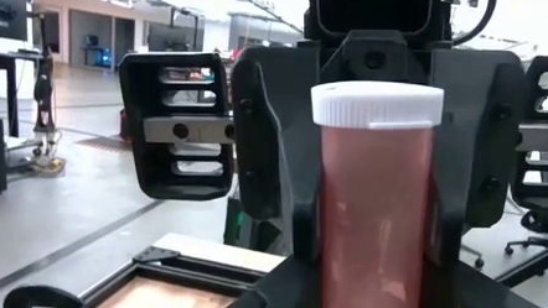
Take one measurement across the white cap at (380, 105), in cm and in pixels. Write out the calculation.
True size ≈ 2.6 cm
Opposite edges: (313, 105), (441, 105)
Apparent size = 441 - 313 = 128 px
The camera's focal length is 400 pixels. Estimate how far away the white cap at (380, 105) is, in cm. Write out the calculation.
Depth = focal length · true size / apparent size = 400 · 2.6 / 128 = 8.1 cm
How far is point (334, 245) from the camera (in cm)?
8.9
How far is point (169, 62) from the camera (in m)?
0.135
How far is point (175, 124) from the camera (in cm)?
14.3
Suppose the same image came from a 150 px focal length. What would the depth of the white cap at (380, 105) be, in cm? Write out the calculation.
Depth = focal length · true size / apparent size = 150 · 2.6 / 128 = 3.0 cm
